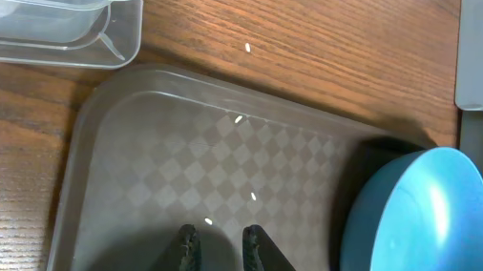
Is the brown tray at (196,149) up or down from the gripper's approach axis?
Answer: Down.
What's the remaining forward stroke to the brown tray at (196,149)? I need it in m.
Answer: ~0.112m.
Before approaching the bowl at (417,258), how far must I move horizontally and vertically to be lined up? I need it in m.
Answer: 0.214m to the right, 0.196m down.
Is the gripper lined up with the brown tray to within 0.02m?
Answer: No.
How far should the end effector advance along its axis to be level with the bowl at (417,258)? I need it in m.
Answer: ~0.166m.
